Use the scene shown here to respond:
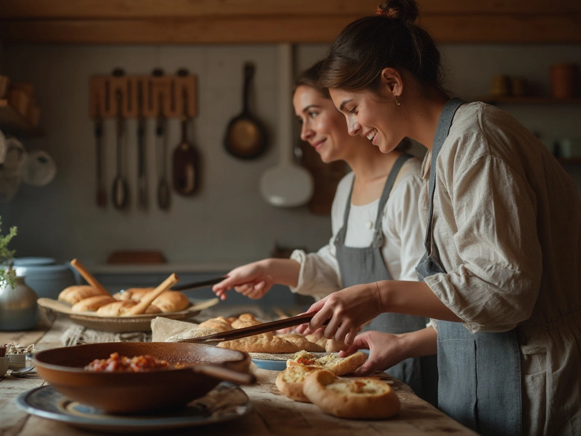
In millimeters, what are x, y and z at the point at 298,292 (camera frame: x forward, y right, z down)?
(2441, 31, 282)

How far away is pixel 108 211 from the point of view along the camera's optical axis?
4.79 metres

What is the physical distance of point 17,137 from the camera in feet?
15.1

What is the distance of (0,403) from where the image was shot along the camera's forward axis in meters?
1.16

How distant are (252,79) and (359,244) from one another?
2.82 metres

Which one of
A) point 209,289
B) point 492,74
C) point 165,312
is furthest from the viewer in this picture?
point 492,74

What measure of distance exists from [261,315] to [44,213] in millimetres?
2855

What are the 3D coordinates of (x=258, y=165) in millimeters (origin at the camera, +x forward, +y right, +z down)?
(4886, -247, -399)

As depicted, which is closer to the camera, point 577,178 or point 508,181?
point 508,181

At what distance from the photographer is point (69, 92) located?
15.5 ft

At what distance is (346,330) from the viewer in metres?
1.27

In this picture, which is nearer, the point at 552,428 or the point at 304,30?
the point at 552,428

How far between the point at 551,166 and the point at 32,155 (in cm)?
370

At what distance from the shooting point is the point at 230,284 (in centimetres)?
220

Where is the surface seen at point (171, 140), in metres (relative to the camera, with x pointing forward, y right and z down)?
(4.81, -0.89, -0.58)

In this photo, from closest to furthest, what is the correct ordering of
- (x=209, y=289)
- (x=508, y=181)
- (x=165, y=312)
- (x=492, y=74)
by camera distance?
1. (x=508, y=181)
2. (x=165, y=312)
3. (x=209, y=289)
4. (x=492, y=74)

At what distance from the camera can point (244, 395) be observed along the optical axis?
111cm

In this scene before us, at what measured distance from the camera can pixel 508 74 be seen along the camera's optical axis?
497cm

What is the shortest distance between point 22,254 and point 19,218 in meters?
0.26

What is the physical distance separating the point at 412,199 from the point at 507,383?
84cm

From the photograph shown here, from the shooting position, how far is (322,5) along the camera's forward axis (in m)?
4.38

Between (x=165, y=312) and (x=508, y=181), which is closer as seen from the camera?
(x=508, y=181)

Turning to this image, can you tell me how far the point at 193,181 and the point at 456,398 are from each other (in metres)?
3.57
